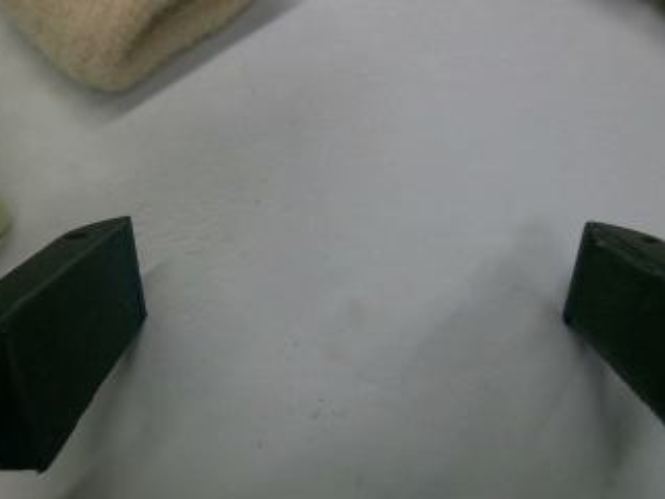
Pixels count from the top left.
Question: From where this photo was taken, how far away is pixel column 281, row 337? I need it in cm.
Answer: Close to 9.5 centimeters.

Question: What's the range from the camera to pixel column 321, row 404? I need it in cm.
Answer: 9.0 centimeters.

Question: is the camera less than 30 centimeters away from pixel column 179, row 88
Answer: Yes.

Question: between pixel column 487, row 115 and pixel column 289, row 331 which is further from camera
Answer: Pixel column 487, row 115, I'd say.

Question: Compute the depth of pixel column 483, row 188 in camera coordinates. I need it in cm.
Answer: 11.3 centimeters from the camera.

Question: What's the z-distance of pixel column 163, row 150 from the camera? I need it in cm.
Answer: Pixel column 163, row 150 sits about 11.4 centimeters away.

Question: Find the distance between pixel column 281, row 337 and pixel column 163, row 150. I need it in cm.
Answer: roughly 5.7 centimeters

